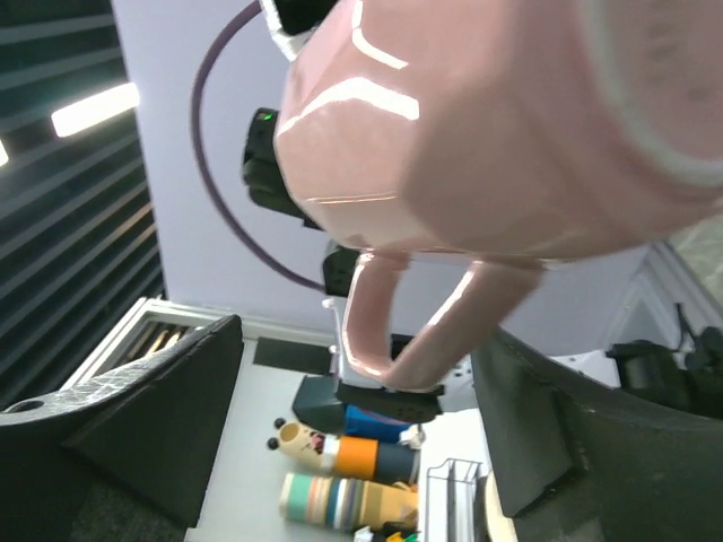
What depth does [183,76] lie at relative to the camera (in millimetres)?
656

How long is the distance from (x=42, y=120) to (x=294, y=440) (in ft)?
7.119

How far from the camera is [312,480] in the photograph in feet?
8.616

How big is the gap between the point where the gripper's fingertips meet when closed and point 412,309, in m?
0.733

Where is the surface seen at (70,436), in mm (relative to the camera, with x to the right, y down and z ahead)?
(-43, 24, 64)

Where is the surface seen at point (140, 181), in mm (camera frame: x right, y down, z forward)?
(-1453, -554, 2789)

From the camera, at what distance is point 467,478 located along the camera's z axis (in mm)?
2289

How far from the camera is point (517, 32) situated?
0.057 meters

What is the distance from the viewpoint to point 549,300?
2.660 ft

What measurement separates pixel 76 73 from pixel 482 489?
2880 millimetres

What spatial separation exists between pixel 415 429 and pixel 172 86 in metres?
2.530

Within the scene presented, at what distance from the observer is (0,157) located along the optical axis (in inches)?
70.77

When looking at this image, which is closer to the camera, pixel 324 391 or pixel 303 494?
pixel 303 494

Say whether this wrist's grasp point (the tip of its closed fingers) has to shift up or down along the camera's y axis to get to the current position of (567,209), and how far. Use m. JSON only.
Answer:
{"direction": "up", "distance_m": 0.027}

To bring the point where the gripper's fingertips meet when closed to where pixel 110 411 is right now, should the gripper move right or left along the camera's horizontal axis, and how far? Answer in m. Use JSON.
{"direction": "left", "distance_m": 0.038}

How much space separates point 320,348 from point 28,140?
6.206 ft

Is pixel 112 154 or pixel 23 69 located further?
pixel 112 154

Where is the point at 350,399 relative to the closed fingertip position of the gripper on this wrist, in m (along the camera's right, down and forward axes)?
(-0.017, 0.134, 0.370)

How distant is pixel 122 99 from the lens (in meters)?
2.255

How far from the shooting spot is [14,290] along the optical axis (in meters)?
2.081

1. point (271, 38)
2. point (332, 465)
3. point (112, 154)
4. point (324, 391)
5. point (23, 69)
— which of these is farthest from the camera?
point (324, 391)

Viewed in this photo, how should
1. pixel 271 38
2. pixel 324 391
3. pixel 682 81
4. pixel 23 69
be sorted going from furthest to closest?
pixel 324 391 → pixel 23 69 → pixel 271 38 → pixel 682 81

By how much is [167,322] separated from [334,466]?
6.948ft

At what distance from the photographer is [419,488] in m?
2.435

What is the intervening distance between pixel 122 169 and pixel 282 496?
6.950ft

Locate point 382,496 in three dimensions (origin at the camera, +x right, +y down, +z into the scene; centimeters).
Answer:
(7.0, 129.8, 251.3)

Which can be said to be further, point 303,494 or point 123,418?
point 303,494
